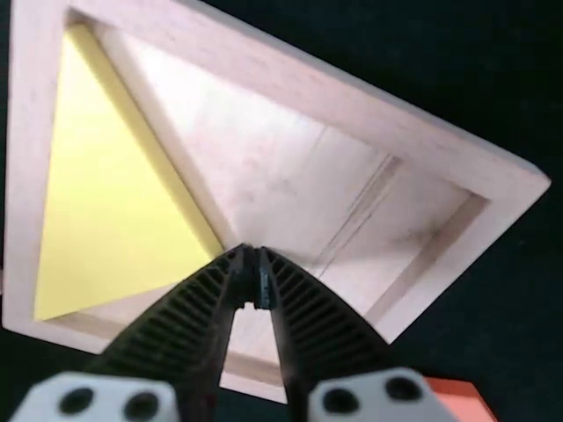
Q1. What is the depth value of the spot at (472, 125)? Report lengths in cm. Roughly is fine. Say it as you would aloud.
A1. ten centimetres

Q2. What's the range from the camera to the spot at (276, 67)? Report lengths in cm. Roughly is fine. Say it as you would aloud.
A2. nine centimetres

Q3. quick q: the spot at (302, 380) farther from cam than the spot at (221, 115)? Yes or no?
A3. no

